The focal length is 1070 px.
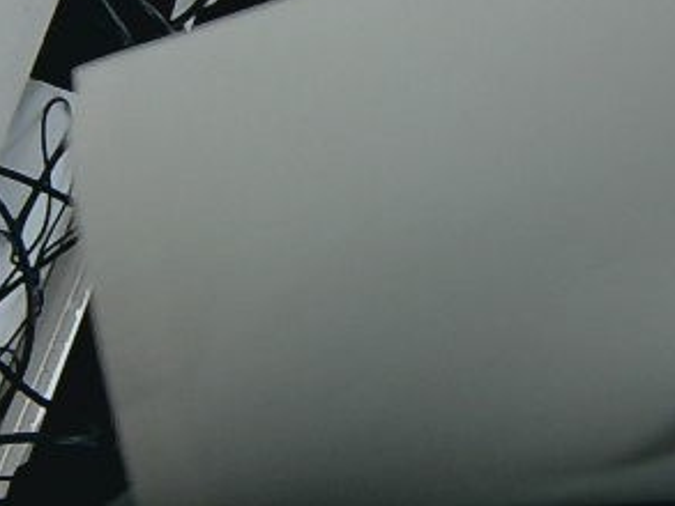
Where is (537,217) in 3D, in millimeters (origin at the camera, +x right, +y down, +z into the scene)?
(19, -3, 102)

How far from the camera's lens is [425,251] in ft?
0.34

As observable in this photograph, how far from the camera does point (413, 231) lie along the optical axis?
10.4cm

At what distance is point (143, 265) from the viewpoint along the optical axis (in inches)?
4.44

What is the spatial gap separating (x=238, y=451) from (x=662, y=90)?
56 mm

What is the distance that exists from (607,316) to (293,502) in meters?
0.04

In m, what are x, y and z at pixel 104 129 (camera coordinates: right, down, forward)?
(-0.025, -0.013, 0.118)

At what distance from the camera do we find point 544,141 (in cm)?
10.1

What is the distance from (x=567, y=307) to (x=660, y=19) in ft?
0.10

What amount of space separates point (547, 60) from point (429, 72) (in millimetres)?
12

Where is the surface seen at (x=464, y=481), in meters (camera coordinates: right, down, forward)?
(0.013, 0.023, 0.111)

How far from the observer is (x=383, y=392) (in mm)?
107

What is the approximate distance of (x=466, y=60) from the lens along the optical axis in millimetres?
105

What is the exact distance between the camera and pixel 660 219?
10.1 cm

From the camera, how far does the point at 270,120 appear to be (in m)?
0.11

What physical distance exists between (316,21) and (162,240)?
1.12 inches

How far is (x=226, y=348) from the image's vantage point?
11.0 centimetres
